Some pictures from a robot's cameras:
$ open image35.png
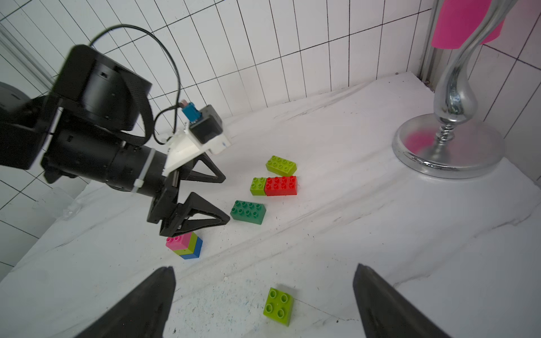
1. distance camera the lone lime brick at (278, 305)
~25.1 cm
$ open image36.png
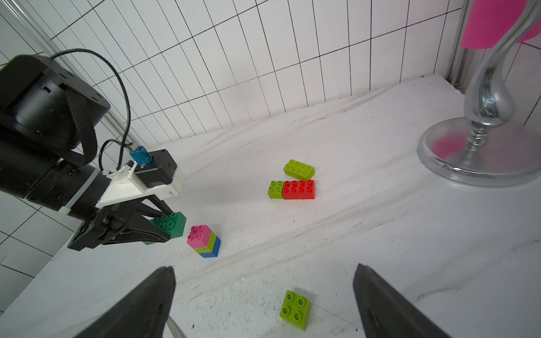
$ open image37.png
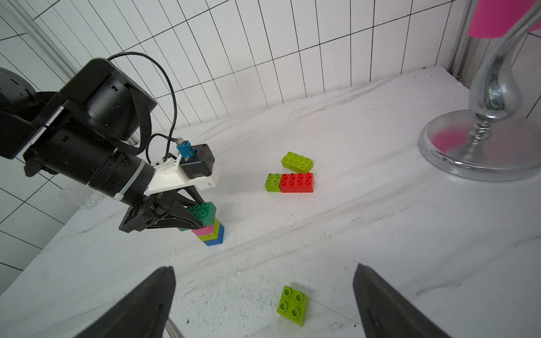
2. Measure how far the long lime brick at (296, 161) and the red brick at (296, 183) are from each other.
~5.7 cm
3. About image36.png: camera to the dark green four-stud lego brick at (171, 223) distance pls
~29.6 cm
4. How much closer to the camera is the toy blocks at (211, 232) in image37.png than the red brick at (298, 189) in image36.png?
5.2 cm
